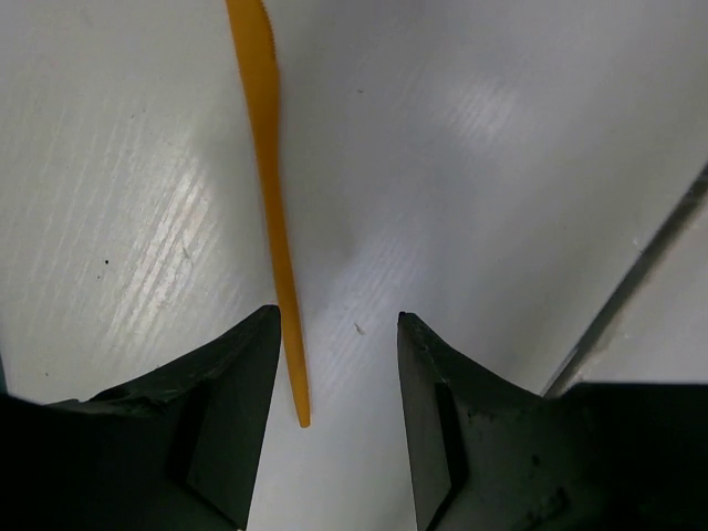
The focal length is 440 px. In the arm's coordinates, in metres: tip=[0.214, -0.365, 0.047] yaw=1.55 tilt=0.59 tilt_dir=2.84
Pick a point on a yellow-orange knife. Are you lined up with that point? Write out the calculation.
Yellow-orange knife: at (251, 32)
Where the gripper would land: (323, 281)
Gap right in the picture: about -0.024 m
Gap up in the picture: about 0.093 m
Picture right, in the arm's axes = (cos(yaw), sin(yaw)) = (cos(1.55), sin(1.55)) = (0.021, 1.000)
Picture up, in the arm's axes = (-sin(yaw), cos(yaw)) = (-1.000, 0.021)
Move = gap right * picture right + gap up * picture up = -0.024 * (0.021, 1.000) + 0.093 * (-1.000, 0.021) = (-0.094, -0.022) m
Goal = tip + move = (0.214, -0.365) + (-0.094, -0.022) = (0.120, -0.387) m
Length of the move = sqrt((-0.094)^2 + (-0.022)^2) = 0.097 m
Lined up (within 0.02 m)? 0.097 >= 0.02, so no
